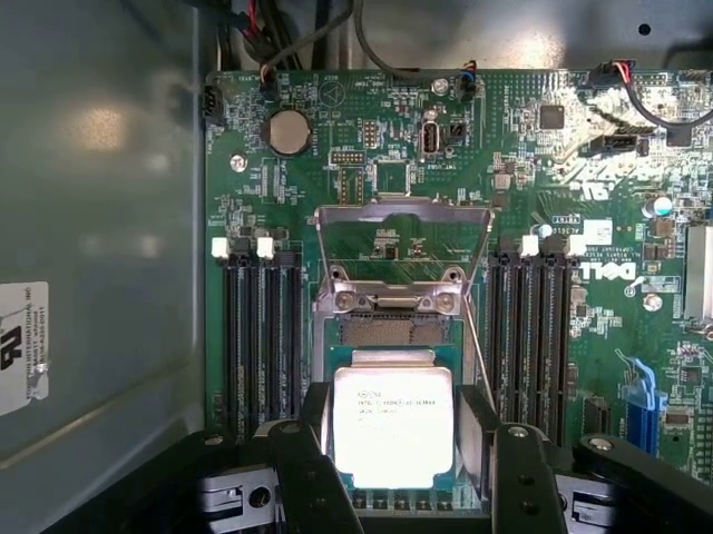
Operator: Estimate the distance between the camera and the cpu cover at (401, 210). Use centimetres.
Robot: I'd estimate 14.9 cm.
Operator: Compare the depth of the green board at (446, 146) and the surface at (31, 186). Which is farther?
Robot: That's the green board at (446, 146).
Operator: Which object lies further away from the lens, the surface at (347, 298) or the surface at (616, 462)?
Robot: The surface at (347, 298) is further.
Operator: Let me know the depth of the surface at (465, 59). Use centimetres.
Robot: It's roughly 21.3 cm from the lens.
